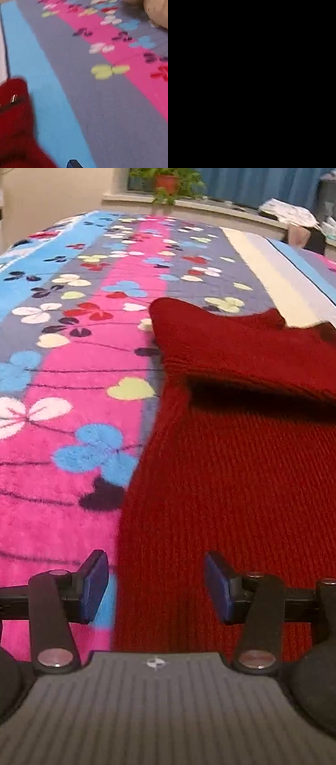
Operator: Find the real distance, not the image one, between the surface at (x=134, y=106) and the surface at (x=41, y=85).
A) 4 inches
B) 8 inches
C) 34 inches
D) 17 inches
Robot: B
Operator: Find the real distance, not the image one, between the surface at (x=16, y=99) and the surface at (x=114, y=44).
A) 12 inches
B) 9 inches
C) 26 inches
D) 18 inches
Robot: A
Operator: Find the real distance, not the image one, between the surface at (x=132, y=101) and the surface at (x=154, y=141).
A) 3 inches
B) 2 inches
C) 4 inches
Robot: C
Operator: Depth estimate for the surface at (x=16, y=99), please.
A) 32 inches
B) 22 inches
C) 15 inches
D) 10 inches
Robot: C
Operator: The surface at (x=107, y=85) and the surface at (x=114, y=44): which is further from the camera?
A) the surface at (x=107, y=85)
B) the surface at (x=114, y=44)
Robot: B
Operator: Can you tell how far the surface at (x=41, y=85) is from the camera?
A) 62 inches
B) 11 inches
C) 19 inches
D) 35 inches
Robot: C
Operator: Could you estimate how far the surface at (x=134, y=106) is from the camera?
A) 10 inches
B) 22 inches
C) 7 inches
D) 15 inches
Robot: D
Operator: Where along the depth axis is the surface at (x=154, y=141), counting from the camera?
A) 12 inches
B) 7 inches
Robot: A
